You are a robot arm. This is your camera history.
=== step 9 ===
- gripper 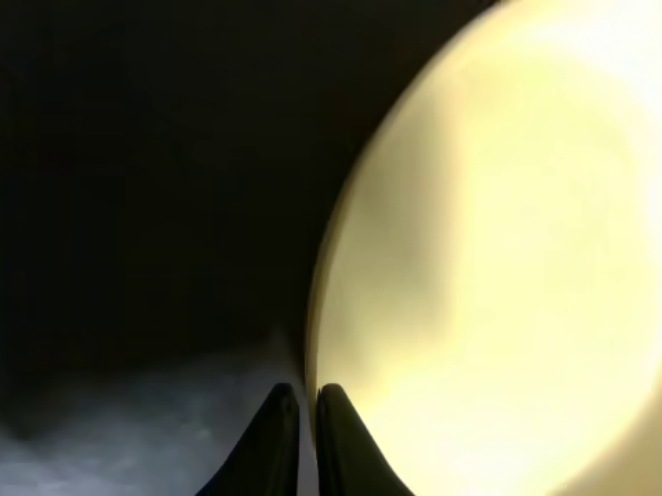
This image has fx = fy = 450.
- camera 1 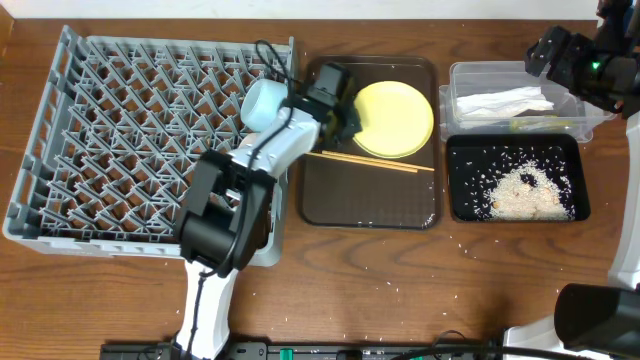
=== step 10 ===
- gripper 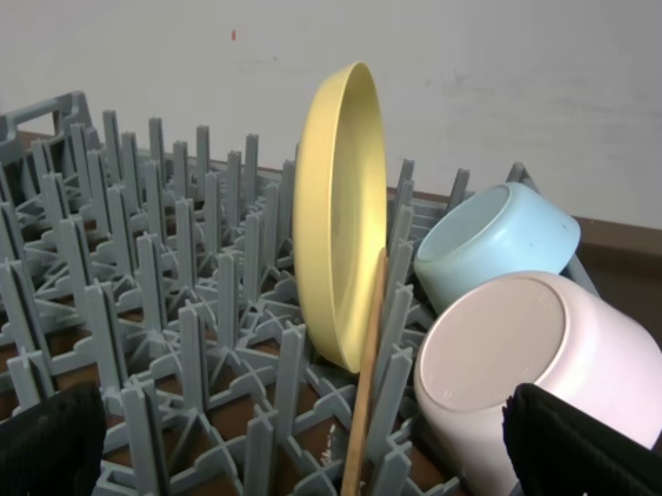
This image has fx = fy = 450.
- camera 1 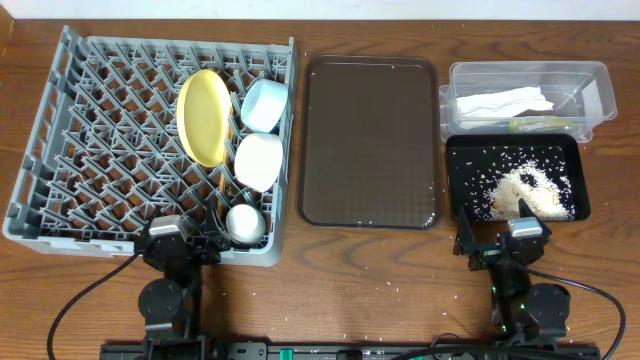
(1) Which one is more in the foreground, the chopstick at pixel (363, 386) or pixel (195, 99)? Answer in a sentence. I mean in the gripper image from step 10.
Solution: Between pixel (195, 99) and the chopstick at pixel (363, 386), the nearer to the camera turns out to be the chopstick at pixel (363, 386).
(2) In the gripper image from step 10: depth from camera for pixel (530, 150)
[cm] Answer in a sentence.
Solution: In camera coordinates, pixel (530, 150) has a depth of 58.0 centimeters.
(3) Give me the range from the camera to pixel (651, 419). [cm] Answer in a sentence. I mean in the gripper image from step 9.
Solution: The camera sees pixel (651, 419) at a depth of 17.5 centimeters.
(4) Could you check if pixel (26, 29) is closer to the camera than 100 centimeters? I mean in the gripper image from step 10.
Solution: Yep.
